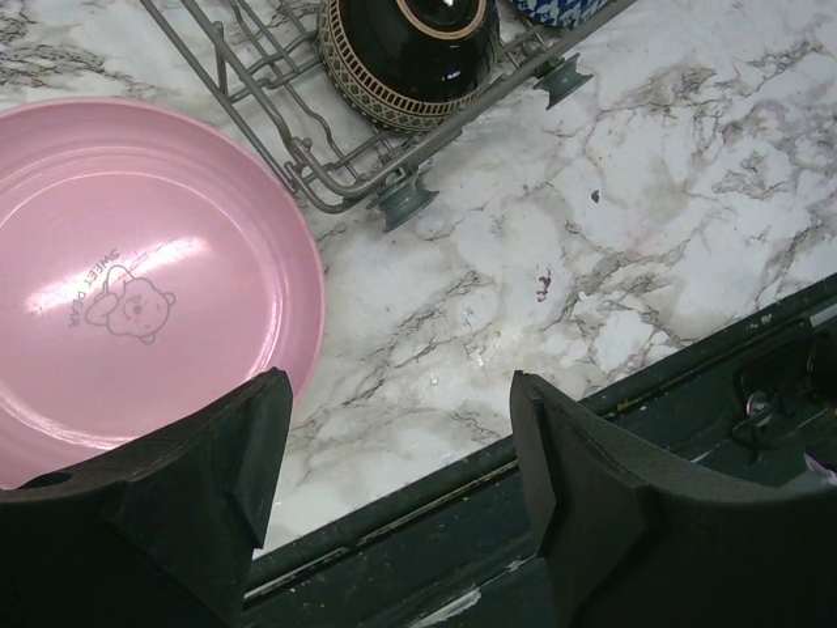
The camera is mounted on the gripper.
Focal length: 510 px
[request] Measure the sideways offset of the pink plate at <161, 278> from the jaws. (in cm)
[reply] Left: 13.4 centimetres
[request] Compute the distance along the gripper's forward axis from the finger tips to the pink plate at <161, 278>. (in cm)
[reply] Roughly 11.3 centimetres
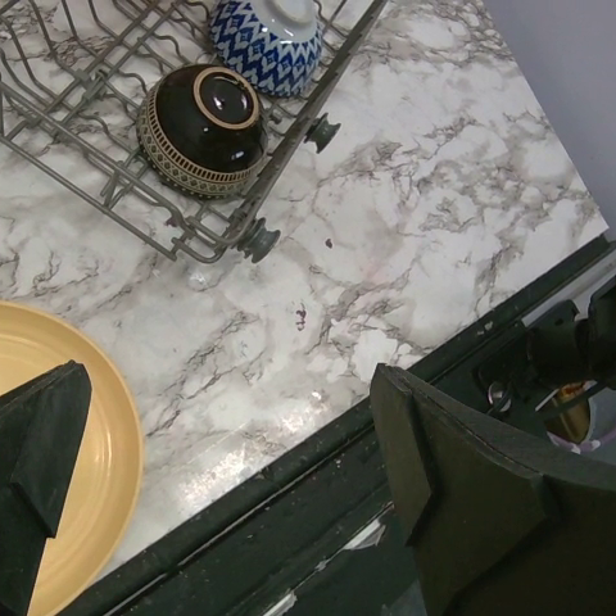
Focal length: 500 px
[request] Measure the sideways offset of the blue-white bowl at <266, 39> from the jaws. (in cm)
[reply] Right: 2.0 centimetres
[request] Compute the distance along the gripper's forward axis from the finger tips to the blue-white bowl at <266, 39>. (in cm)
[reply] Roughly 38.9 centimetres
